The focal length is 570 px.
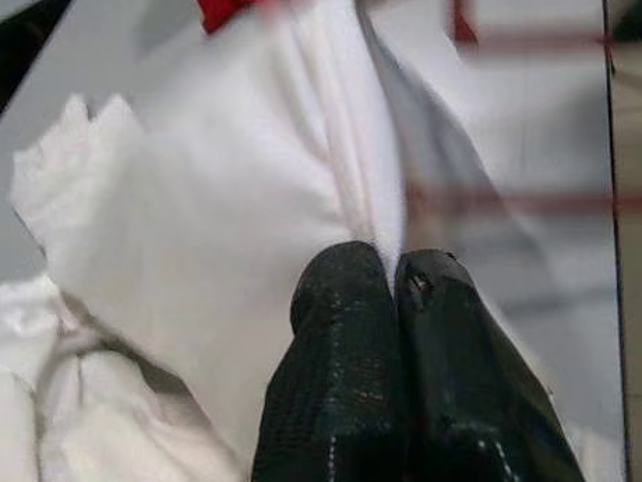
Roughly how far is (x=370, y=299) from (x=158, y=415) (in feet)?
0.797

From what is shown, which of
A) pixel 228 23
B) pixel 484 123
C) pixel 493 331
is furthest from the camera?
pixel 228 23

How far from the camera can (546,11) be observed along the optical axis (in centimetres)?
34.2

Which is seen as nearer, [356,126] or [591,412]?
[356,126]

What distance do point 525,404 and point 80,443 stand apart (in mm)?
265

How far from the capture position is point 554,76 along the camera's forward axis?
0.311 meters

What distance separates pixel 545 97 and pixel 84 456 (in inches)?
11.59

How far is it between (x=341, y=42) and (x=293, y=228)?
0.041m

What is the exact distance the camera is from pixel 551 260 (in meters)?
0.261

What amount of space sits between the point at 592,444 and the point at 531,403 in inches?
7.03

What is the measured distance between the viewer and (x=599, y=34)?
310 mm

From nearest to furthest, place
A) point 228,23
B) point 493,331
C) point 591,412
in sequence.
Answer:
1. point 493,331
2. point 591,412
3. point 228,23

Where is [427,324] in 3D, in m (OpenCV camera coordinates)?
(0.013, 0.010, 0.069)

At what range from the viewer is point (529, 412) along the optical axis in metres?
0.060

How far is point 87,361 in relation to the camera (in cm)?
33.8

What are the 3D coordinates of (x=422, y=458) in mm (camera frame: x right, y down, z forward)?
(11, 23, 60)

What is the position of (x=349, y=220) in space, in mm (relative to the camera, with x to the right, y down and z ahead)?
(5, -4, 106)

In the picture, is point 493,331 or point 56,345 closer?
point 493,331

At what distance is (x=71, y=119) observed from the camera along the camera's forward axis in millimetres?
600

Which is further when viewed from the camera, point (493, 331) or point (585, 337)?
point (585, 337)

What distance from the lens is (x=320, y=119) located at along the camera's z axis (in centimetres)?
11.8

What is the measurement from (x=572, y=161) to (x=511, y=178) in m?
0.030

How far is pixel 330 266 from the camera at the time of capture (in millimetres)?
83
